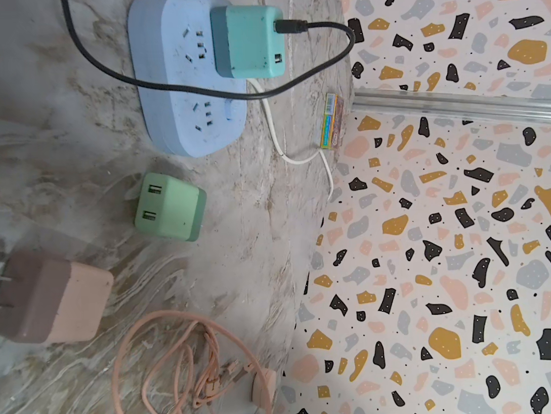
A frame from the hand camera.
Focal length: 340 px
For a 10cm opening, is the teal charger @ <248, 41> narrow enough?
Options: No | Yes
Yes
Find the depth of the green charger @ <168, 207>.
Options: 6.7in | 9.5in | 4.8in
9.5in
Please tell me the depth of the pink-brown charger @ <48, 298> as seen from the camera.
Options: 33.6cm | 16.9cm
16.9cm
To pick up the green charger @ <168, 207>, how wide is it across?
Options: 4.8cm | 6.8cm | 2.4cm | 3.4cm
4.8cm
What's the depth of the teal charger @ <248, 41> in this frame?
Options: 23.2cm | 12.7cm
23.2cm
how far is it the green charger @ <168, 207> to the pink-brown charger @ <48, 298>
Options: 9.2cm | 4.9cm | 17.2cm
9.2cm
